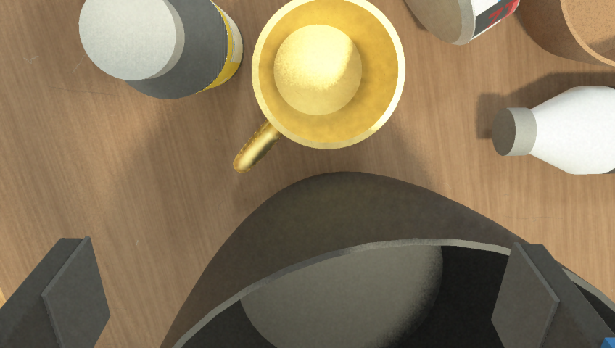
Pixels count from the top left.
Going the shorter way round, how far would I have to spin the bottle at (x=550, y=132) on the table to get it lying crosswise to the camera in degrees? 0 deg
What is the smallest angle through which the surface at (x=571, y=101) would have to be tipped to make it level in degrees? 66 deg
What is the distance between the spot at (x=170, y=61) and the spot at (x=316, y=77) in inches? 6 in
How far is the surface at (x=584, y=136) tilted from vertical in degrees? 64 deg
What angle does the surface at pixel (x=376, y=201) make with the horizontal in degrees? 87 deg
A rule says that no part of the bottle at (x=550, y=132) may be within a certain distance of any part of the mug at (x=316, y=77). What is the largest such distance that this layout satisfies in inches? 3 in
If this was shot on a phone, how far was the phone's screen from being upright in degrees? 75 deg
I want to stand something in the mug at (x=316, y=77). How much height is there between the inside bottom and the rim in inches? 3 in
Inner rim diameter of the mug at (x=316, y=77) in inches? 3 in
